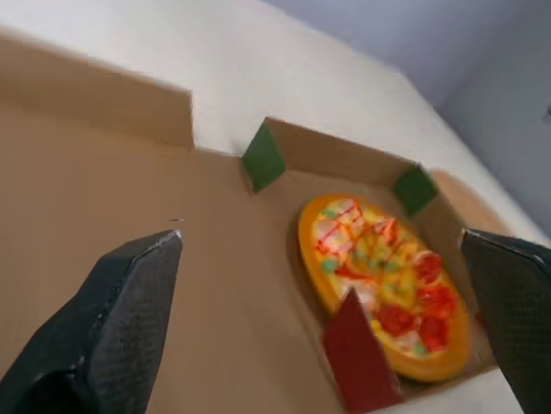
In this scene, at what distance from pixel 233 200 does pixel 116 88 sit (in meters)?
0.111

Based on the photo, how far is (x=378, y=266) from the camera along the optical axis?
323mm

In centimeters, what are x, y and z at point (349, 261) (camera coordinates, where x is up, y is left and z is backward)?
(-4.2, -5.7, -31.0)

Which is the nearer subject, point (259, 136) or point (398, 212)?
point (259, 136)

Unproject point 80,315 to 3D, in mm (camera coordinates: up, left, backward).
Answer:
(-17, 31, -64)

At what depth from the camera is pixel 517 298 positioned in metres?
0.077

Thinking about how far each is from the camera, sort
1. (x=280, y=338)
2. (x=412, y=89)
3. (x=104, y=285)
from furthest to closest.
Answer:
1. (x=412, y=89)
2. (x=280, y=338)
3. (x=104, y=285)

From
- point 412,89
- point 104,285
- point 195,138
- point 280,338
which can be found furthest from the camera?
point 412,89

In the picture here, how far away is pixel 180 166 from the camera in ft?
0.975

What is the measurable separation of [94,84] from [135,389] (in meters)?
0.230

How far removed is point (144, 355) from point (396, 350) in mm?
232

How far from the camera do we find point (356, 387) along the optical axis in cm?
22.7

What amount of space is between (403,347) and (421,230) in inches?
7.73

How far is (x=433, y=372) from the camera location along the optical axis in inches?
10.83

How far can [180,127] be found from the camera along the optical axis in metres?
0.300

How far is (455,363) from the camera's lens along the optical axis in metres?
0.293

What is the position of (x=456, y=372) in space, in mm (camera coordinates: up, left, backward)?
(-122, -133, -293)

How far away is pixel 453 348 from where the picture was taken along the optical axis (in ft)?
0.993

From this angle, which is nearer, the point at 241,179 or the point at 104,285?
the point at 104,285

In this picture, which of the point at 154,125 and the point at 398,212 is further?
the point at 398,212

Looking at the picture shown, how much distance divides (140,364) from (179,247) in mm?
32

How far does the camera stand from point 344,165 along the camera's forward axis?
419mm
